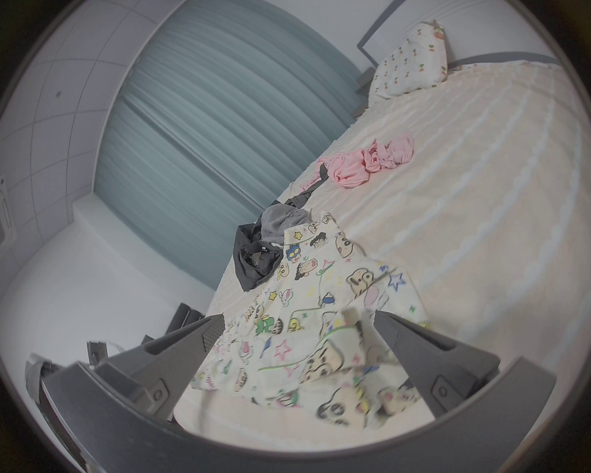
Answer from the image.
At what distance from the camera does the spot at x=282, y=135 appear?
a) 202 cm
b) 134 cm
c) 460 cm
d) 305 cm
b
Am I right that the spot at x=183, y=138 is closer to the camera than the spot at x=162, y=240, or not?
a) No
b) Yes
b
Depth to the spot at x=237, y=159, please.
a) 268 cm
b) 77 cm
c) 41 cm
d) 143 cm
d
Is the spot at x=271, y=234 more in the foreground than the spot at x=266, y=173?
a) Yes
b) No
a
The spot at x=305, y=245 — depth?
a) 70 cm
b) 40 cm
b
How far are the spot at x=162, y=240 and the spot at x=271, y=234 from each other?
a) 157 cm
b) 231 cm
b
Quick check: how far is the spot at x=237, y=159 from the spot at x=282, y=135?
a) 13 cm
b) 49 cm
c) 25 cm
b
